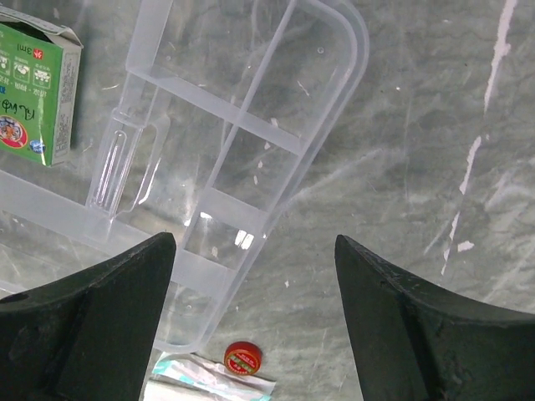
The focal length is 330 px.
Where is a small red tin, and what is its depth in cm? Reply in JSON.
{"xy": [243, 358], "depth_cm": 22.3}
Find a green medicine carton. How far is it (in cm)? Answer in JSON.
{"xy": [38, 92], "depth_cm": 13.8}
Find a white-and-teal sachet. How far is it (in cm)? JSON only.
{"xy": [209, 383], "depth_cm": 23.5}
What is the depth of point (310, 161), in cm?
17.0
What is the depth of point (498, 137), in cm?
16.0
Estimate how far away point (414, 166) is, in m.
0.168
